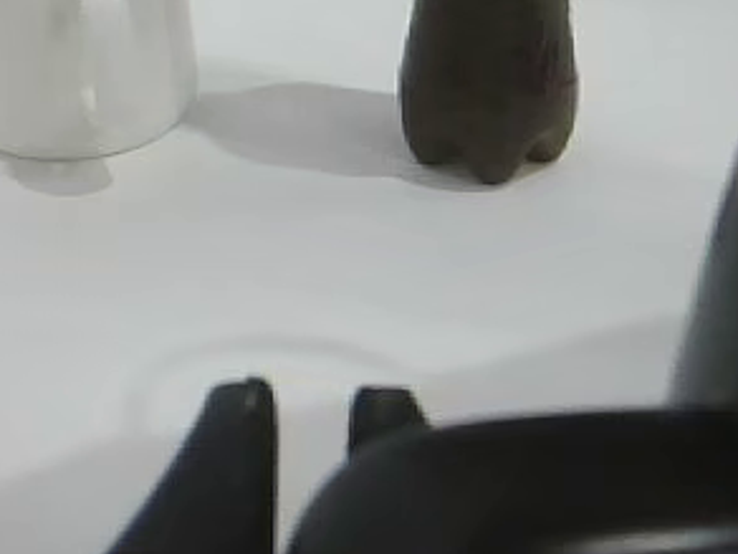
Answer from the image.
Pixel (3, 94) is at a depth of 0.42 metres.
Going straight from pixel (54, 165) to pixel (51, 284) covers 0.07 metres.
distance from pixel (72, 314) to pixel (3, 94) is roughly 0.10 metres
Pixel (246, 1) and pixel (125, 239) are 0.20 metres apart.
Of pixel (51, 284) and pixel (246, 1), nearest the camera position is pixel (51, 284).
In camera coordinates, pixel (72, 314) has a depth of 0.37 metres.
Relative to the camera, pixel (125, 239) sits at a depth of 0.40 metres.
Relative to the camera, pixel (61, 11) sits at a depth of 0.40 metres.
